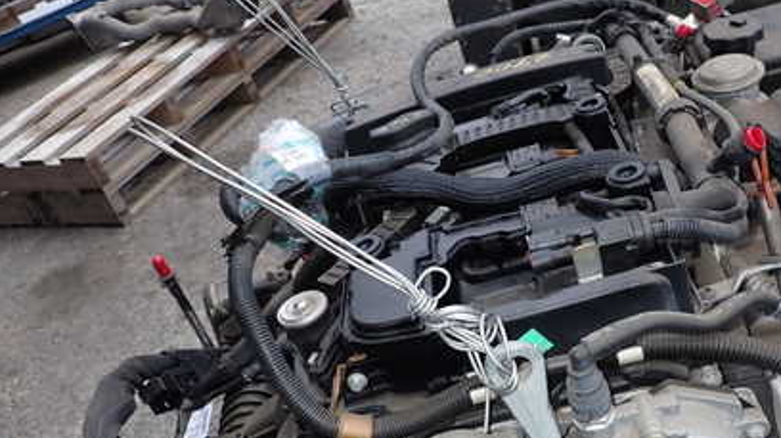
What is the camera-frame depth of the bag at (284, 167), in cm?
70.0
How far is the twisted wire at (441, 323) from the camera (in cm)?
59.6
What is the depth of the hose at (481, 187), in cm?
64.6
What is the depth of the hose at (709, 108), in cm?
77.4
